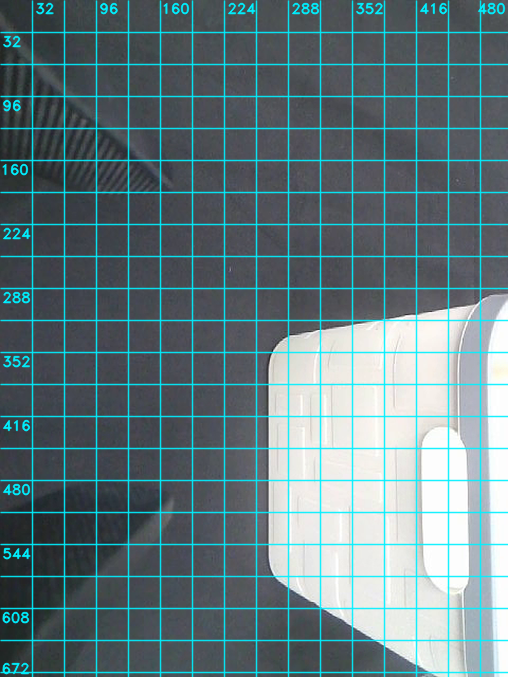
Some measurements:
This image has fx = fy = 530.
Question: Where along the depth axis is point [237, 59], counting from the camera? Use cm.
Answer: 47.3 cm

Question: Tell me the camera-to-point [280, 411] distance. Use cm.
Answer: 46.2 cm

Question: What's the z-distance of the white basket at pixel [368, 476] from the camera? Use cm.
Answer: 37.3 cm

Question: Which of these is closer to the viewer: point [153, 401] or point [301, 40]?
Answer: Point [153, 401]

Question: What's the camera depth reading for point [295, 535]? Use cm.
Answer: 44.2 cm

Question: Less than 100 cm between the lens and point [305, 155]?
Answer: Yes

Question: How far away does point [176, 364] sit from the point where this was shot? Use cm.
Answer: 42.2 cm

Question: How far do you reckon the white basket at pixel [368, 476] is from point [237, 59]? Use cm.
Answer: 37.1 cm

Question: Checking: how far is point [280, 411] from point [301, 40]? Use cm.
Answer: 36.3 cm

